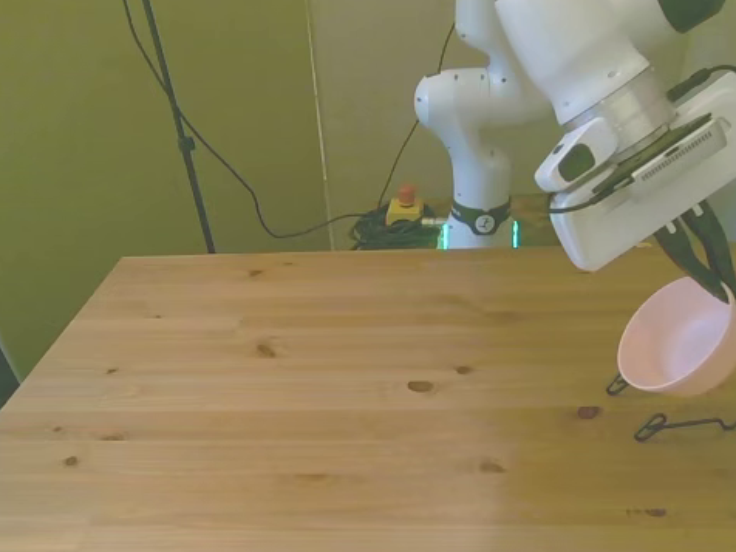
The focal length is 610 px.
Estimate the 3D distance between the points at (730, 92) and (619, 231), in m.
0.14
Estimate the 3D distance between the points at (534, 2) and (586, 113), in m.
0.10
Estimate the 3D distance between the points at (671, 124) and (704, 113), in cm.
2.8
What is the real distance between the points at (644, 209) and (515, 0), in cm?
20.8
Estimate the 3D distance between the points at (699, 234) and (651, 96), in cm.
13.3
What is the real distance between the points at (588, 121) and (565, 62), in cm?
5.2
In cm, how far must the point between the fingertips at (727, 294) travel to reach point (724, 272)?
2.6
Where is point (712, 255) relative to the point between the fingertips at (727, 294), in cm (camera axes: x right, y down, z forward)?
-2.3, -3.5, -1.7
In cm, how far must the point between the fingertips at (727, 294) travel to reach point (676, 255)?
6.1
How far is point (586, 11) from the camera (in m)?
0.49
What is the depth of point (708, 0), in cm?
51.7
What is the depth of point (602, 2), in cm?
49.2
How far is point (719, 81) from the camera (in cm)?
52.9
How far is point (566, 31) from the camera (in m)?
0.49
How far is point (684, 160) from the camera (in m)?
0.53
